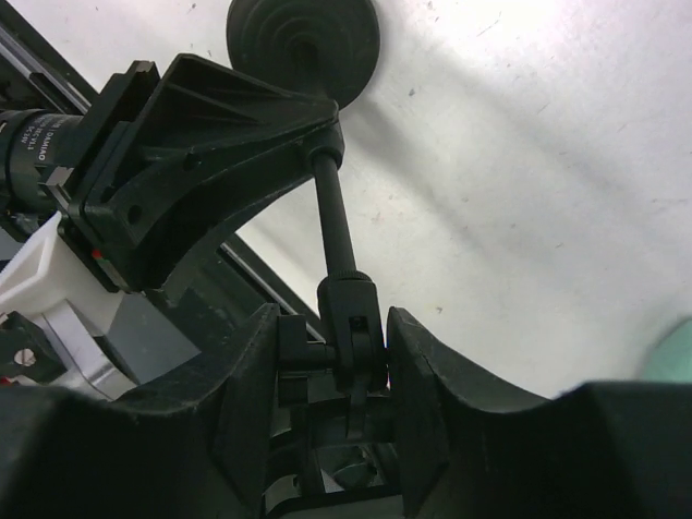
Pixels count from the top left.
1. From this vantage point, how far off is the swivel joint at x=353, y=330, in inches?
5.5
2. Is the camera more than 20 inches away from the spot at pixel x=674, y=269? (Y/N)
N.
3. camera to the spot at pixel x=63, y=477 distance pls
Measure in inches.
1.4
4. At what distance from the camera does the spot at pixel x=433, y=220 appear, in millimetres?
367
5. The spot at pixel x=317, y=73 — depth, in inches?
12.7
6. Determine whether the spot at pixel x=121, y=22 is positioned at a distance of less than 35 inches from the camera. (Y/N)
Y.
